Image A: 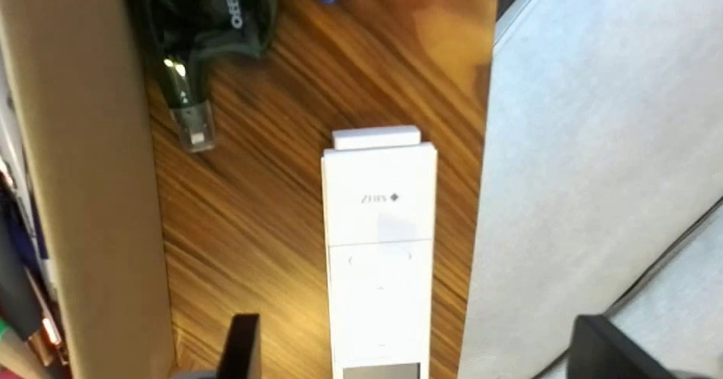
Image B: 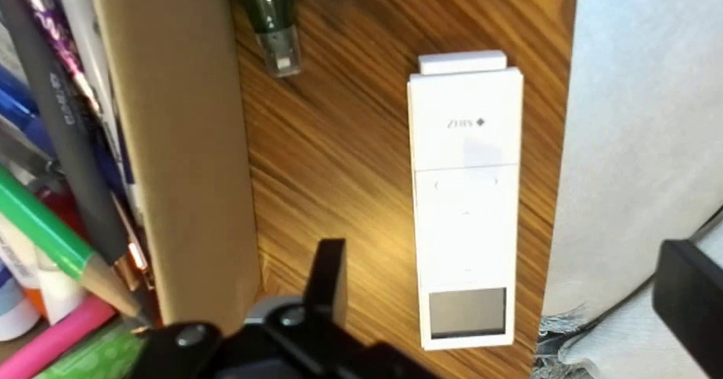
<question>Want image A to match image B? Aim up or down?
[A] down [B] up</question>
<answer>A</answer>
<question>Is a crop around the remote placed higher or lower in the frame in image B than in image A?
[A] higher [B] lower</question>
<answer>A</answer>
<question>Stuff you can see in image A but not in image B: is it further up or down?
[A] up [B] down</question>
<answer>A</answer>
